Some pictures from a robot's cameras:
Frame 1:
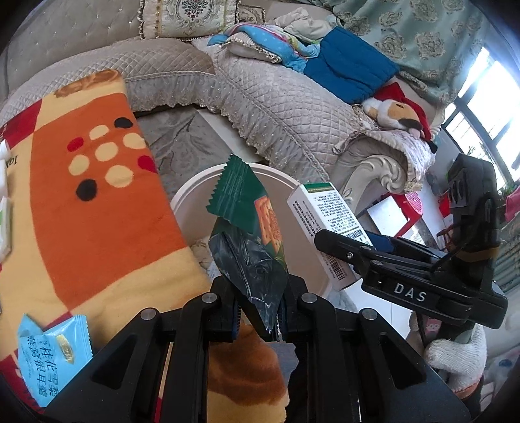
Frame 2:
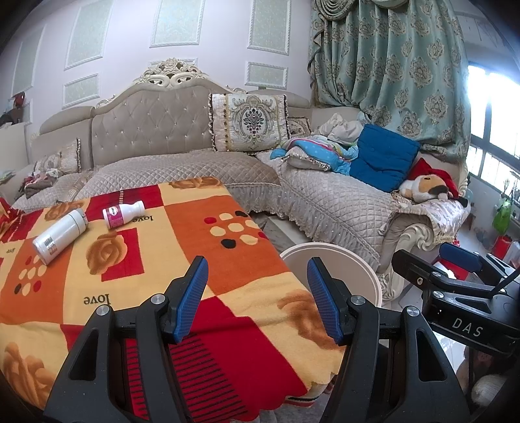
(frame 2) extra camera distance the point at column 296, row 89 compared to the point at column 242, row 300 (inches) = 66
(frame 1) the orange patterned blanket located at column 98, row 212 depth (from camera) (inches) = 6
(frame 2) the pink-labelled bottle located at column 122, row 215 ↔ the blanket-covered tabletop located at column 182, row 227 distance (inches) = 6
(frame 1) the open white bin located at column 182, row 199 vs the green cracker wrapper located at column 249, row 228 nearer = green cracker wrapper
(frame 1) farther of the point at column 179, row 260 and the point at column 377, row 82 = point at column 377, row 82
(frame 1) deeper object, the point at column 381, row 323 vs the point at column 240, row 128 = point at column 240, row 128
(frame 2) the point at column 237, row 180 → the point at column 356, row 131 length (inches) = 36
